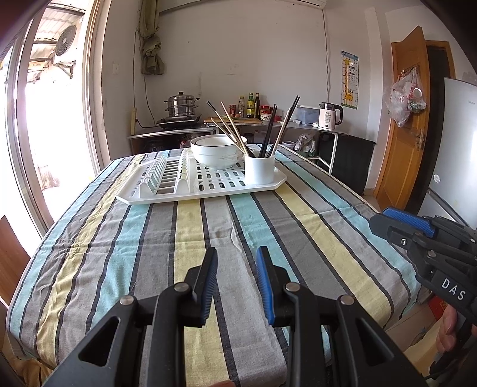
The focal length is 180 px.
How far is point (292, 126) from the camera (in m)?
1.332
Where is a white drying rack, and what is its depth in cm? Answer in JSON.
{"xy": [164, 179], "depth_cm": 43.4}
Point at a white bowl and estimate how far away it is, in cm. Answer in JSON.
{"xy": [214, 151], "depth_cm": 42.4}
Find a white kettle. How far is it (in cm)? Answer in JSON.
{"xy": [327, 123], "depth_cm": 125.9}
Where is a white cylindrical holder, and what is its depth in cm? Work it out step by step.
Pixel: (259, 170)
Opposite edges: (244, 170), (274, 170)
Span in pixels = 274 - 244 = 30 px
Physical span ≈ 6.5 cm
Distance = focal length · physical span / span in pixels = 180 · 6.5 / 30 = 39.0 cm
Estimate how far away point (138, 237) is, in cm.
25.9
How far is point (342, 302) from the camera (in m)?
0.062
